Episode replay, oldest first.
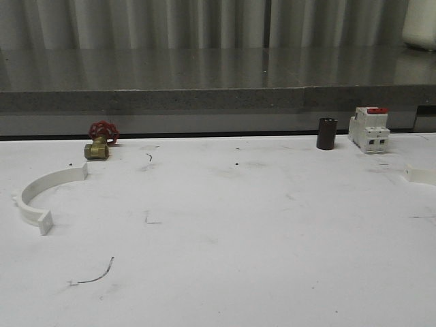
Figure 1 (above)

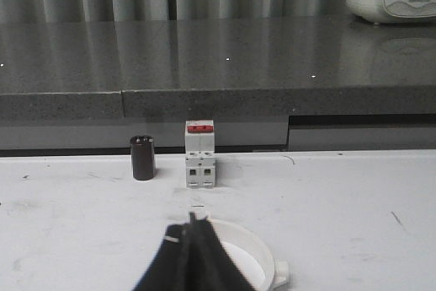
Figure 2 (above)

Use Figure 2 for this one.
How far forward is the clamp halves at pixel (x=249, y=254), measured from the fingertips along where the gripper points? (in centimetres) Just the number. 24
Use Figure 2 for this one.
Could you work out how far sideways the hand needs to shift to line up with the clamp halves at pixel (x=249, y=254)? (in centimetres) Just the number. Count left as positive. -6
